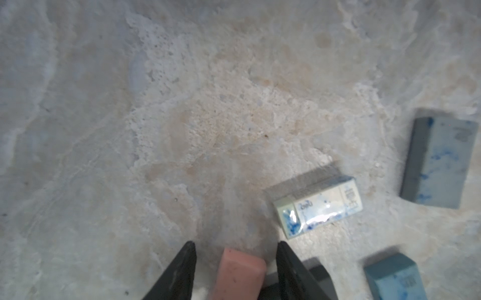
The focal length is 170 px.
**Question:** My fingers vs the pink eraser: how far apart, left to right in mm?
**Answer:** 2 mm right

